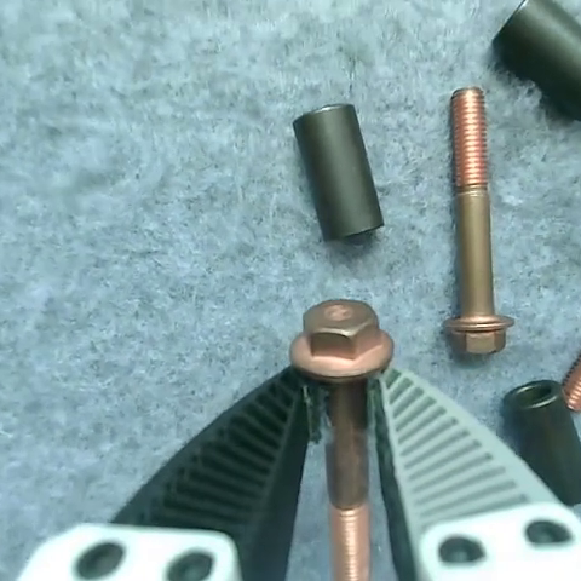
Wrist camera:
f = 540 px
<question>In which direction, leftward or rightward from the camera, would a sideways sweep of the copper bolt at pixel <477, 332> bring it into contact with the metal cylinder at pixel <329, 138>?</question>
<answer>leftward</answer>
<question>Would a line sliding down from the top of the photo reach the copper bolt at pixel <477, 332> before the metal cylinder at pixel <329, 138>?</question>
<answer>no</answer>
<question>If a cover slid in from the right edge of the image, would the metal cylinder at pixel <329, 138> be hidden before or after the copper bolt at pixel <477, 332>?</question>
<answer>after</answer>
